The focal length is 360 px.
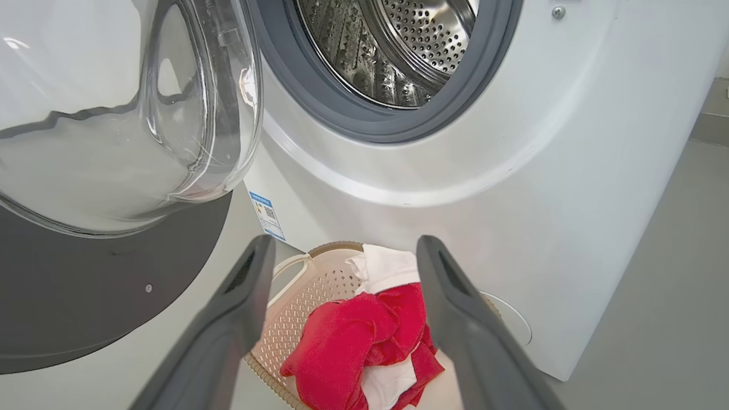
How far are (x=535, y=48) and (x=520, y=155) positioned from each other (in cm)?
9.2

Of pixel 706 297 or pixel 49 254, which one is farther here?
pixel 706 297

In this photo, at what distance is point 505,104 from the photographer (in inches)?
12.93

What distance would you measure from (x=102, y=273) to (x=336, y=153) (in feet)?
1.039

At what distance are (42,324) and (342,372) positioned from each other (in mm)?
286

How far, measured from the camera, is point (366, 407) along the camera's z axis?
41.3 cm

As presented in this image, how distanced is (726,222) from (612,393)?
44.6cm

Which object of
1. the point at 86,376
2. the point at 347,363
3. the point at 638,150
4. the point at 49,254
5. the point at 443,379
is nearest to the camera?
the point at 49,254

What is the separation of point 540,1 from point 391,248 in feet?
1.116

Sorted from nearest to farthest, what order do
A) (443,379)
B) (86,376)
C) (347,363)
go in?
(347,363) → (443,379) → (86,376)

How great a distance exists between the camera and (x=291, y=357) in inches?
19.32

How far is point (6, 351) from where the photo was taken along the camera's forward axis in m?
0.206

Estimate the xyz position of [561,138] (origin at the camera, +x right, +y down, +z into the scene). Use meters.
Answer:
(0.159, -0.054, 0.300)

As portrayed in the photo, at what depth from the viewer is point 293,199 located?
2.008ft

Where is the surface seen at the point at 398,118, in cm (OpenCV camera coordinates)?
(3.8, -9.9, 40.6)

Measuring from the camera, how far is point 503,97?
0.327 m

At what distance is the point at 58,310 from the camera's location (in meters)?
0.239

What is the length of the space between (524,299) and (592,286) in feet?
0.260

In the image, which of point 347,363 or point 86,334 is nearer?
point 86,334

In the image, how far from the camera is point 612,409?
467 mm

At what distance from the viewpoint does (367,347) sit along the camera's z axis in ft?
1.348

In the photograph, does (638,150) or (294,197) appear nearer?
(638,150)

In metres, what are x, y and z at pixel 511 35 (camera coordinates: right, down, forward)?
(0.119, -0.138, 0.294)
